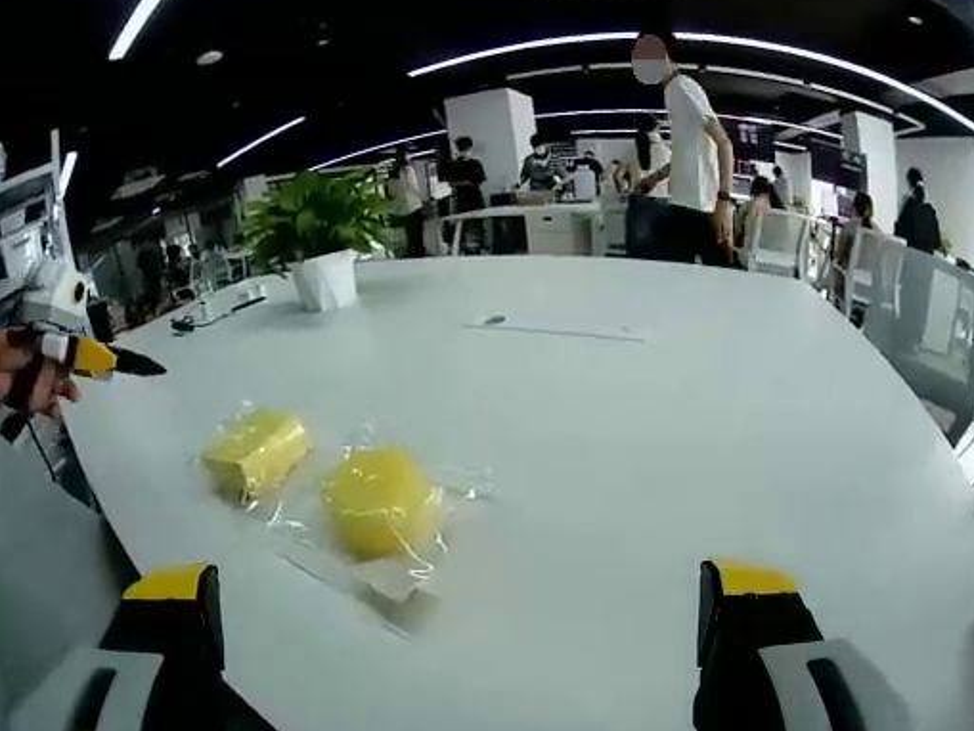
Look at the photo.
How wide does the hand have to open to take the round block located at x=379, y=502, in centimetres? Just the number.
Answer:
8.2
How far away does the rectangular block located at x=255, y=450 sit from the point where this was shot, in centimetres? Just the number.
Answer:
33.5
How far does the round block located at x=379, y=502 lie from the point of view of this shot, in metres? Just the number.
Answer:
0.258
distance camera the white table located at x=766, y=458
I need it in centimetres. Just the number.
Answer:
27.8
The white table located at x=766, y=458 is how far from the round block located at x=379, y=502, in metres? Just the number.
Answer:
0.323
